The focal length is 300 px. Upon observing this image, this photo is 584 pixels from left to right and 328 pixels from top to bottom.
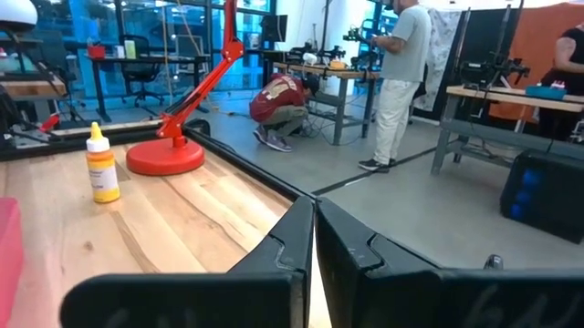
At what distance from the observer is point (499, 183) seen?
2.50 m

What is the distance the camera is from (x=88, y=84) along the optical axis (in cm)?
352.8

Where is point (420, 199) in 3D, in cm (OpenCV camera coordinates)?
(92.2, 24.9, 210.6)

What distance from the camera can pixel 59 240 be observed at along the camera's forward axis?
36.2 centimetres

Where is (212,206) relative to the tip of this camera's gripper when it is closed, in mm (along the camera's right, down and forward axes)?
(-132, 46, 352)

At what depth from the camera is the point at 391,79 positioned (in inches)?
84.41

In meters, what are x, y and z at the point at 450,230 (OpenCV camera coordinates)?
(0.961, 0.392, 1.775)

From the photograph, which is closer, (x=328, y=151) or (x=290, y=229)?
(x=290, y=229)

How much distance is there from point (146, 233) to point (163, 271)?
3.20 inches

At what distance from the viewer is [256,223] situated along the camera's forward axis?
0.43 meters

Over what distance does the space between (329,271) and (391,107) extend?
2305mm

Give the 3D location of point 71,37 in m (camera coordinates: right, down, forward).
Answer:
(-2.507, -1.459, 3.364)

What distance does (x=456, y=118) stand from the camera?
2377 millimetres

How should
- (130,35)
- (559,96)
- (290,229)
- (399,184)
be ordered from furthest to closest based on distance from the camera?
(130,35) → (399,184) → (559,96) → (290,229)

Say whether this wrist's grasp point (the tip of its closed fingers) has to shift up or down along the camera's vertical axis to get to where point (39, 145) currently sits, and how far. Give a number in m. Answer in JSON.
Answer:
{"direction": "up", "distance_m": 0.057}

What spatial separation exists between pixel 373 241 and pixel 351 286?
0.01 meters

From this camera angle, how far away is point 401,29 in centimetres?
197.5

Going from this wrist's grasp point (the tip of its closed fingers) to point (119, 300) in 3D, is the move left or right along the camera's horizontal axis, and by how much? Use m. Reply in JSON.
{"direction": "left", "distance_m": 0.031}

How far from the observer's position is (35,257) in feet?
1.09

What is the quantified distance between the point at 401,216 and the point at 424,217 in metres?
0.15

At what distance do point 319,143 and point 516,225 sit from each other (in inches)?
69.76

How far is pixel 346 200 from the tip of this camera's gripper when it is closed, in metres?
1.96

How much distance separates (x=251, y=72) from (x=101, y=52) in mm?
1921

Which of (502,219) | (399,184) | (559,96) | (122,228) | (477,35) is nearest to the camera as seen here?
(122,228)

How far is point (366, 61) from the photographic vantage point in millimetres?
2927

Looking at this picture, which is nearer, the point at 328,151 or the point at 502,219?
the point at 502,219

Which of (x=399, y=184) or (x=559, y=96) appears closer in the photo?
(x=559, y=96)
